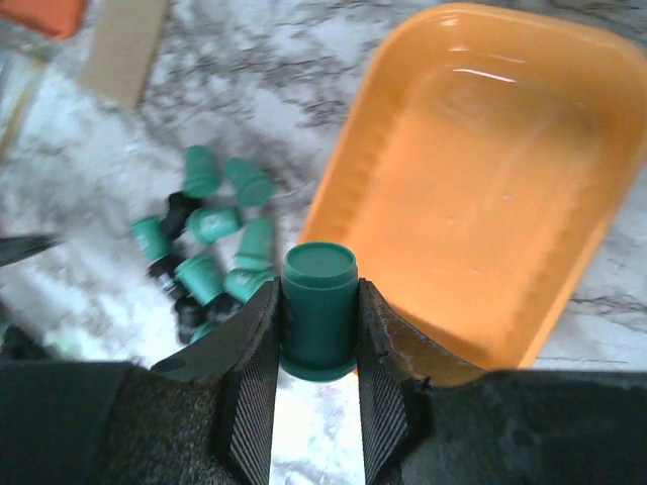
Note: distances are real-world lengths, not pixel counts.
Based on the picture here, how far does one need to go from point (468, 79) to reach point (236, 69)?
0.716 feet

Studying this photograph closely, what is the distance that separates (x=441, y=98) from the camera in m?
0.30

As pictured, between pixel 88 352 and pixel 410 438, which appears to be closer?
pixel 410 438

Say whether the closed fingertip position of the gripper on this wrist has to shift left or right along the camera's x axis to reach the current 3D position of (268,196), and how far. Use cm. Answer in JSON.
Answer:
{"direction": "left", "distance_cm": 4.6}

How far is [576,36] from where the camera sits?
0.21 metres

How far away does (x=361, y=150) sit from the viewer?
0.29m

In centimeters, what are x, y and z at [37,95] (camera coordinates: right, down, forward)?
(-37.7, -19.6, 51.5)

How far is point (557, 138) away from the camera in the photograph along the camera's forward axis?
0.27m

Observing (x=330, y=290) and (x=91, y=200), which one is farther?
(x=91, y=200)

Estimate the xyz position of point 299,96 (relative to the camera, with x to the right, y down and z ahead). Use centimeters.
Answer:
(-2.3, -13.2, 35.3)

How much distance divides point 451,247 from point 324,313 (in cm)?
21.3

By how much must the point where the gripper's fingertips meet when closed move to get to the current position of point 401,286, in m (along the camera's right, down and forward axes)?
(0.066, 0.015, 0.165)

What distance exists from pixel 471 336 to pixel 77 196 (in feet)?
1.54

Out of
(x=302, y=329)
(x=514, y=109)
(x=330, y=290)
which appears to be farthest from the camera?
(x=514, y=109)

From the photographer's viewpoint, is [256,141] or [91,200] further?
[91,200]

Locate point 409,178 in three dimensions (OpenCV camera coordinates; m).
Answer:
(0.066, -0.052, 0.309)

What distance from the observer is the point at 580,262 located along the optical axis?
20.9 centimetres

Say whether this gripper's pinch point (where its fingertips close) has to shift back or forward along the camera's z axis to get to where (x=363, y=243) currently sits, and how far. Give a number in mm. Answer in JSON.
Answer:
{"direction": "forward", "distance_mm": 177}

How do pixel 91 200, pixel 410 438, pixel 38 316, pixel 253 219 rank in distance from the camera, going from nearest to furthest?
pixel 410 438 → pixel 253 219 → pixel 91 200 → pixel 38 316

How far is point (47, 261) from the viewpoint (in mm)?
510

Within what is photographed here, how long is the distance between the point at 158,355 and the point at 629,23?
0.49 metres

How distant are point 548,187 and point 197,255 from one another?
11.67 inches

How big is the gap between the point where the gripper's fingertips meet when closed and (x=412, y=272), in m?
0.18

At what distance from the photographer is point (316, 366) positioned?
3.18 inches

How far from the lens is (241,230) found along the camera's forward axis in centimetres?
37.9

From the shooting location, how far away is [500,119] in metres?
0.28

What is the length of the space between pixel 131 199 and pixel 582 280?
0.43 meters
